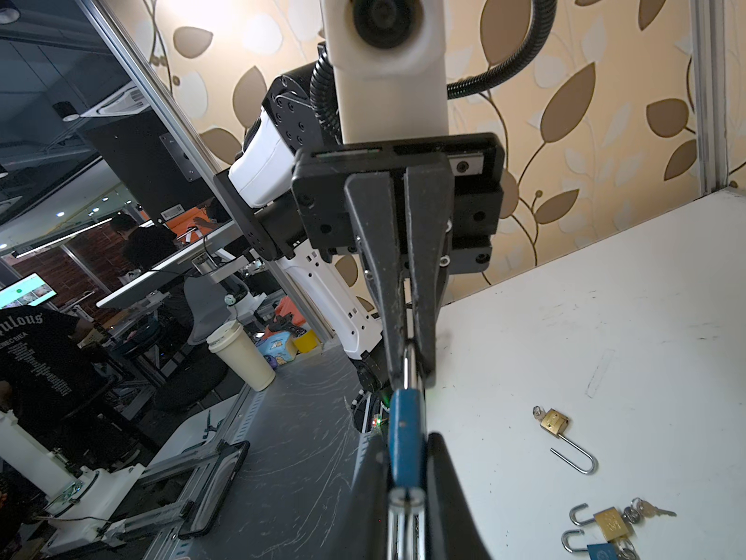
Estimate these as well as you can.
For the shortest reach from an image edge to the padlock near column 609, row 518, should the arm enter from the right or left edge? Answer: Right.
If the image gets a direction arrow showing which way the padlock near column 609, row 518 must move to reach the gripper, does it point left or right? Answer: Left.
